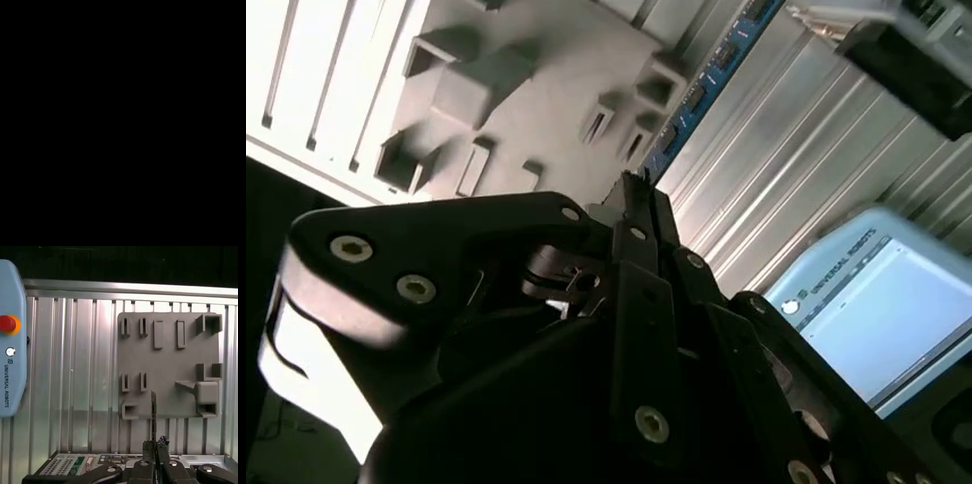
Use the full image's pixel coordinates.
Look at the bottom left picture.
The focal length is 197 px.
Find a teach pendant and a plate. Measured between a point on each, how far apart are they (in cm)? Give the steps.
Teach pendant: at (3, 341), depth ≈ 35.8 cm
Plate: at (167, 365), depth ≈ 40.0 cm
Difference across the image ≈ 31.0 cm
Depth difference = 40.0 − 35.8 = 4.2 cm
Distance = √(difference across the image² + depth difference²) = √(31.0² + 4.2²) = 31.3 cm
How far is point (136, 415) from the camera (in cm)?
37.2
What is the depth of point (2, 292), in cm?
35.8
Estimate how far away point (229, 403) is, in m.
0.412
